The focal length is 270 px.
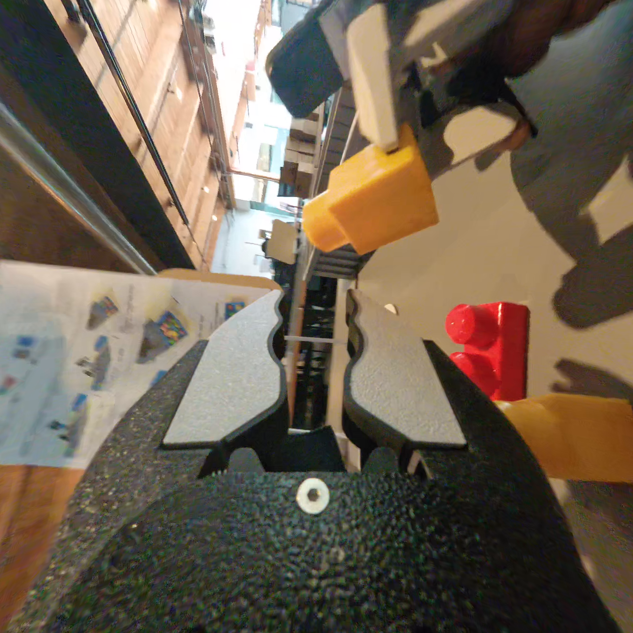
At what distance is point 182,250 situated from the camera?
4017 millimetres

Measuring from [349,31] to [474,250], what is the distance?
0.573 ft

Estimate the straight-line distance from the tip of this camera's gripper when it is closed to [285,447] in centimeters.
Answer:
11.9

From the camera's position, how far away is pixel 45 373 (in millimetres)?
384

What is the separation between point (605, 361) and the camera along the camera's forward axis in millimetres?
126

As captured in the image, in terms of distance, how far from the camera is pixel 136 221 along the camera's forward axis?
10.815 feet

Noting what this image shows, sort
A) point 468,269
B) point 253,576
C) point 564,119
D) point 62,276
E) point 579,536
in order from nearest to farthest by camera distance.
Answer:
point 253,576 < point 579,536 < point 564,119 < point 468,269 < point 62,276

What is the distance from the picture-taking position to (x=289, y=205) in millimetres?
4126

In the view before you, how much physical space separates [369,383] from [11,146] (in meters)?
2.78

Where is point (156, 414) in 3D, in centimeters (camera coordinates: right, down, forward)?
(-4.2, 2.6, 7.0)

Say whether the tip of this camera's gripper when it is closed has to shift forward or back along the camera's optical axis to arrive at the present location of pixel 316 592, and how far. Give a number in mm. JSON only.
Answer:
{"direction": "back", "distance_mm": 114}

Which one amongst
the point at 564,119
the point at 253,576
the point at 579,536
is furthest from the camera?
the point at 564,119

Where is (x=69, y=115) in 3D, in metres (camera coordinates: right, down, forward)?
(-1.907, -1.549, 2.047)

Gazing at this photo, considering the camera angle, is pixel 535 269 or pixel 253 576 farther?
pixel 535 269

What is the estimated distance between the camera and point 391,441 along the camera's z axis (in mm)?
65

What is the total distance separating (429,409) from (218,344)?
0.239 feet

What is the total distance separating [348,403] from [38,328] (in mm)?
536

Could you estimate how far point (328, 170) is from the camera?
632mm

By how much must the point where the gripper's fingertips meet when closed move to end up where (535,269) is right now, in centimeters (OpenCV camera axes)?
(13.8, -2.2, 1.4)

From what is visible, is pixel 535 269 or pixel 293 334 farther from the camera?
pixel 293 334

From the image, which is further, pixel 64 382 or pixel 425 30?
pixel 64 382

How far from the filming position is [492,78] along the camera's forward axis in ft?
0.46

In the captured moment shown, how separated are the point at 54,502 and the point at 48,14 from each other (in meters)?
4.94

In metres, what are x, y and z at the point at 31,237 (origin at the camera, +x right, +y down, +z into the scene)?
(-2.668, -0.735, 2.483)

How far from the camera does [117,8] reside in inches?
134.83

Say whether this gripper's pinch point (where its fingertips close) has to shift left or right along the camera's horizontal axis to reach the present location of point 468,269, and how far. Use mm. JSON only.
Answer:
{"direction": "right", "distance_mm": 131}

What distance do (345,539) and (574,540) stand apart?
0.531ft
